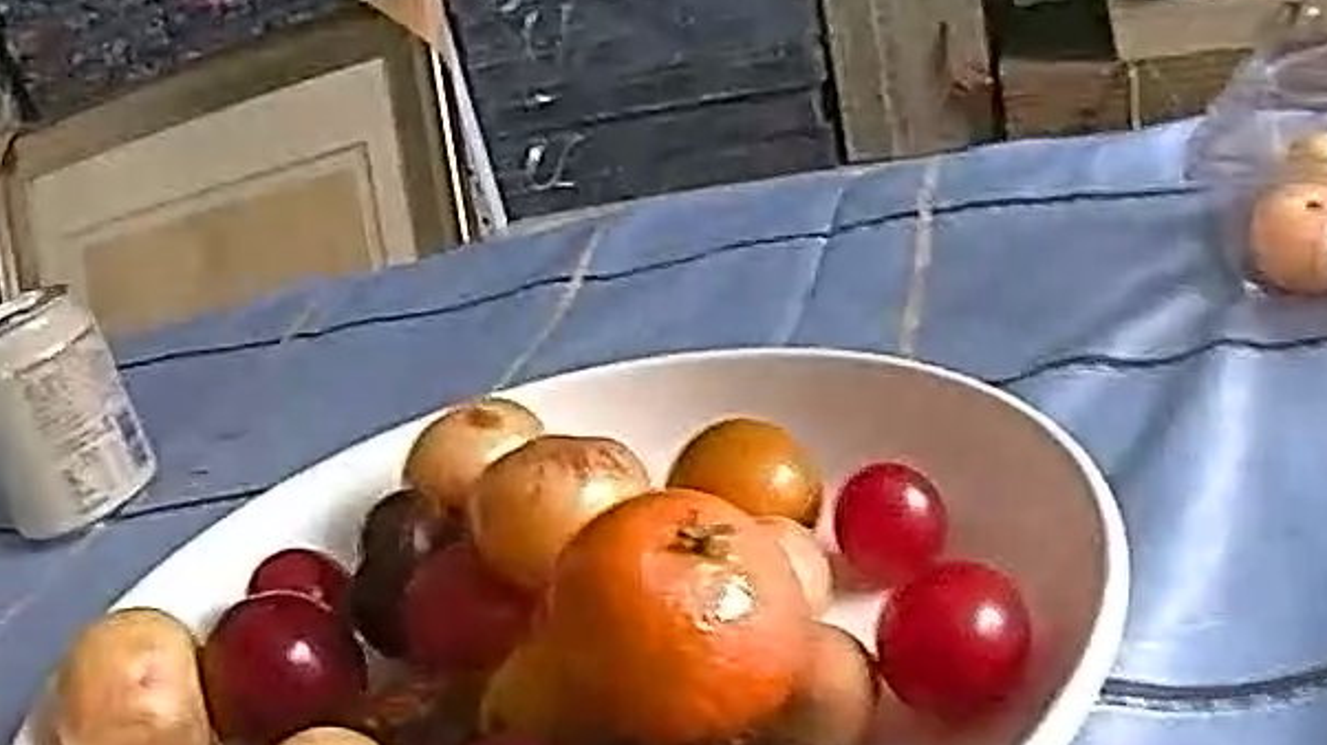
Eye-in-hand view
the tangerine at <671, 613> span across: 45 millimetres
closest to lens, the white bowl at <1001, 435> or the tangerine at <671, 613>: the tangerine
